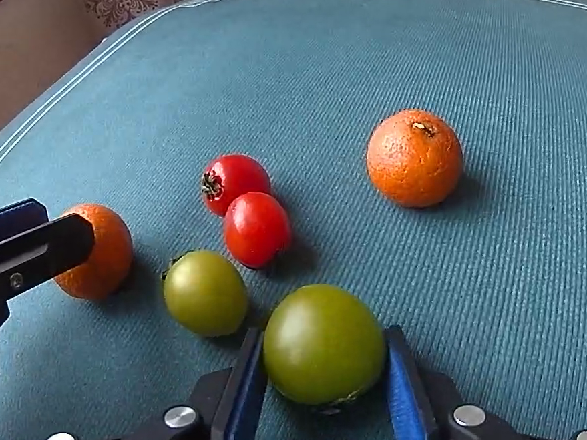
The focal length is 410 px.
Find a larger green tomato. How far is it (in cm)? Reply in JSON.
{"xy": [322, 348], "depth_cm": 10.1}
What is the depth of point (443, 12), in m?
0.304
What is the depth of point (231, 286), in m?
0.131
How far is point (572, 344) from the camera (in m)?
0.117
